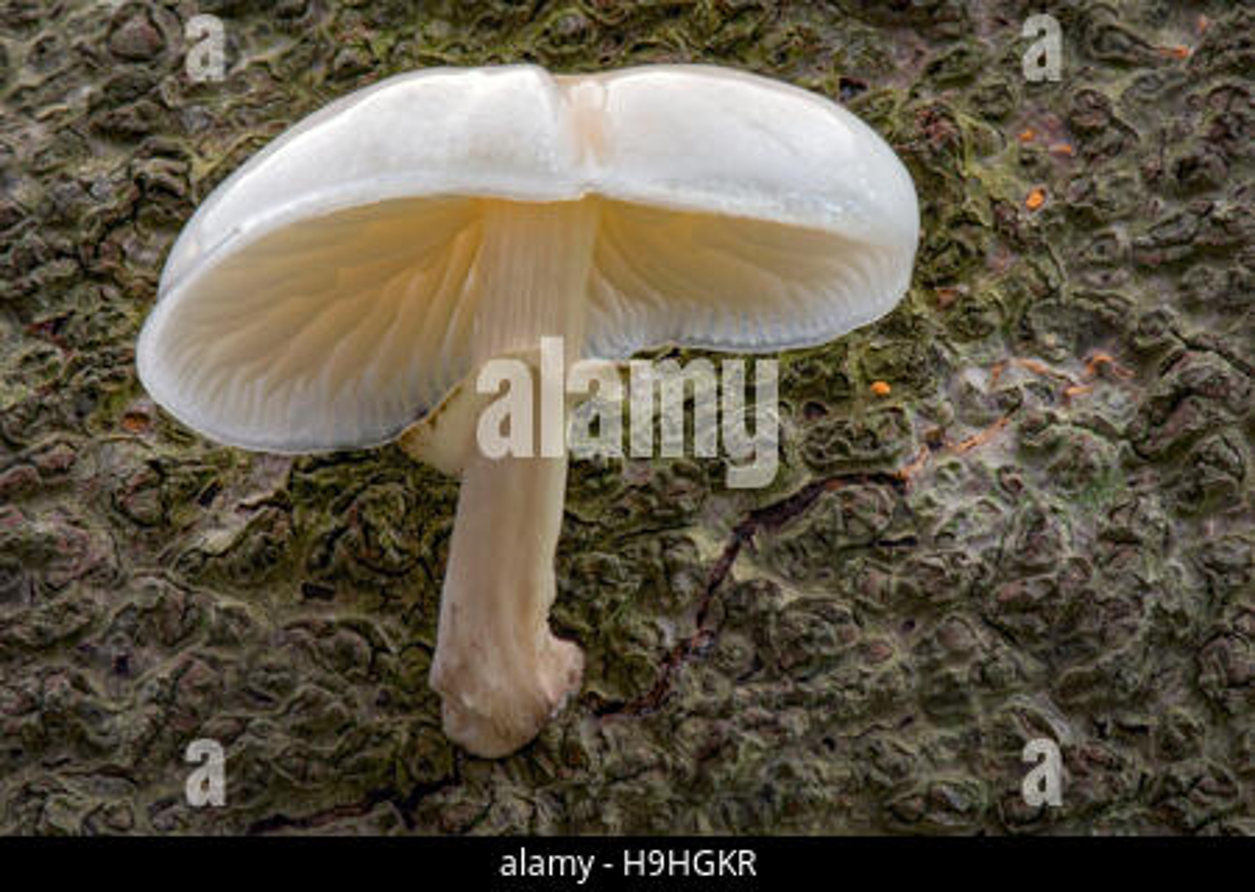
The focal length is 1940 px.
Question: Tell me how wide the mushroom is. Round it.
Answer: Around 6cm.

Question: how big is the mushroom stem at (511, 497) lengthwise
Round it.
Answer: Around 4cm.

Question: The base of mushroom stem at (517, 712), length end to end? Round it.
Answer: Around 1cm.

